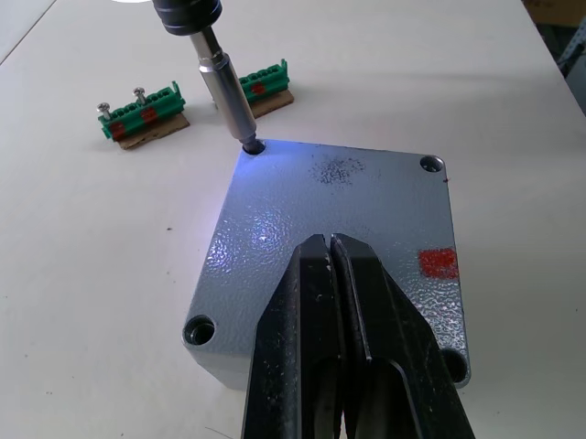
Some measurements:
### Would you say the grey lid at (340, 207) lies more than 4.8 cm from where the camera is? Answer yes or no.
yes

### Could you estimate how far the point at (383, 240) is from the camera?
11.0 cm

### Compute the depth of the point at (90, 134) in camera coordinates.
21.5 cm

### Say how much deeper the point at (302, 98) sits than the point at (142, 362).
8.7 cm

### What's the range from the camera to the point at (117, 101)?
23.1 cm

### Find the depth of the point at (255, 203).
11.8 cm

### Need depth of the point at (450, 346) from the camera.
9.1 cm

